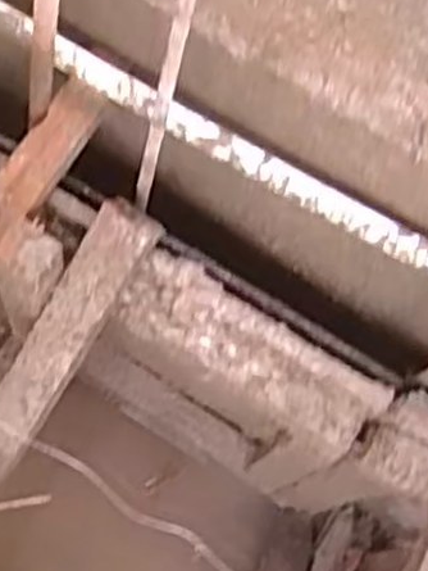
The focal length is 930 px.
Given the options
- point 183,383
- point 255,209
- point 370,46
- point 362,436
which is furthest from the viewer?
point 183,383

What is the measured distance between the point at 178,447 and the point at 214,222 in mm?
311

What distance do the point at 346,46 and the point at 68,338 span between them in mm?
334

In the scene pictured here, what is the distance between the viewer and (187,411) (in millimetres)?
1127

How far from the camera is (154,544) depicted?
3.700ft

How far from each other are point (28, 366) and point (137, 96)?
258 mm

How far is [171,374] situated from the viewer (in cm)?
113.6

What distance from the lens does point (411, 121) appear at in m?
0.72

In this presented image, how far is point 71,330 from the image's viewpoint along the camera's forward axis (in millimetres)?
794

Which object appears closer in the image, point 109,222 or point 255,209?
point 109,222

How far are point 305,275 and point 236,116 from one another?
22.8cm

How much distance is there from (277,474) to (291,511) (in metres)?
0.14

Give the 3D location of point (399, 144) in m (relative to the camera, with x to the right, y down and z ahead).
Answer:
(0.142, -0.109, 0.723)

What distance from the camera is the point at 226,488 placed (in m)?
1.13

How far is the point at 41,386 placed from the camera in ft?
2.70

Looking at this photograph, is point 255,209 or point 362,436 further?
point 255,209

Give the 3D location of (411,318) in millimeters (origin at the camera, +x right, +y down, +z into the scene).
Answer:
(191, 32, 918)

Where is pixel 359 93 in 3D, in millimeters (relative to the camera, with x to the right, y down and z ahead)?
(112, -149, 726)

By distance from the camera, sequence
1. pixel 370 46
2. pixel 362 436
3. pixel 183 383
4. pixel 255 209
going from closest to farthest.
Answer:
pixel 370 46 → pixel 362 436 → pixel 255 209 → pixel 183 383

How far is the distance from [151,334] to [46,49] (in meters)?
0.26

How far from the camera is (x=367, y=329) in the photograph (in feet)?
3.20

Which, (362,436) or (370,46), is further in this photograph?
(362,436)

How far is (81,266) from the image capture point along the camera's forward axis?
0.78 metres
